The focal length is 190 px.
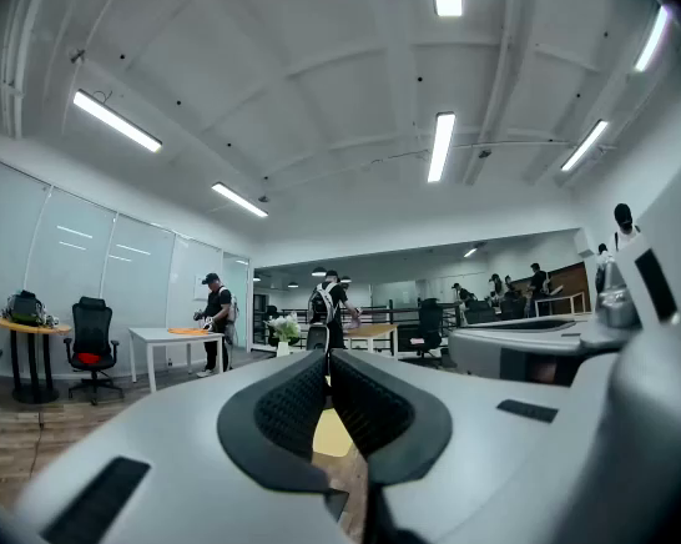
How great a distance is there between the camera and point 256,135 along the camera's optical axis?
2310mm

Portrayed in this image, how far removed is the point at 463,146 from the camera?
1.86 m

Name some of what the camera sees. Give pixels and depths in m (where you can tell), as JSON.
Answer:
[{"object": "yellow table", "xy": [334, 434]}, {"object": "person", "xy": [218, 310], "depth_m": 2.273}]

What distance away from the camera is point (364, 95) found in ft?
6.22

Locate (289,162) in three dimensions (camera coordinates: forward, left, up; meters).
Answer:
(2.977, 0.886, 1.950)

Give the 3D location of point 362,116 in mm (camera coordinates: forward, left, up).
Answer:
(2223, -349, 2227)

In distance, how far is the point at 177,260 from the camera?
255.7 cm

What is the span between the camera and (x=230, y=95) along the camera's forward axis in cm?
158.5

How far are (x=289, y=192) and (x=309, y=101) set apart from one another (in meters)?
2.10

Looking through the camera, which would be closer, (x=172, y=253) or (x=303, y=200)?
(x=172, y=253)

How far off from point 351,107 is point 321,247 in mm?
2658

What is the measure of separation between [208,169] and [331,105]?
7.602 ft

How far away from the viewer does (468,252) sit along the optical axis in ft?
16.19

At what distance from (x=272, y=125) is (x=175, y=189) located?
2.09 metres

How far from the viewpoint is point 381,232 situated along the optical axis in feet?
12.02

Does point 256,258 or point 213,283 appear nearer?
point 213,283

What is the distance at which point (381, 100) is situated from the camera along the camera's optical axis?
196.3 centimetres
